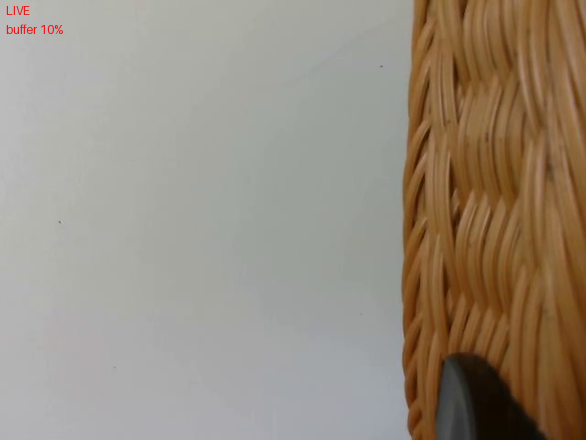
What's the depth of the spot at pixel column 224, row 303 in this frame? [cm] about 26.3cm
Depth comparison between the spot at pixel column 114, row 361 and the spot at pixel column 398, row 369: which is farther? the spot at pixel column 398, row 369
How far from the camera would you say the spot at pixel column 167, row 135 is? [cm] about 25.4cm
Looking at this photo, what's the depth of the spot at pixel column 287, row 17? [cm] about 27.1cm
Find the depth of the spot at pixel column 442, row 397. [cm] about 11.3cm
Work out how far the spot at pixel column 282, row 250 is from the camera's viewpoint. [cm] about 27.1cm
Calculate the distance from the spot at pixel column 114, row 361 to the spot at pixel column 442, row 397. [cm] about 17.5cm
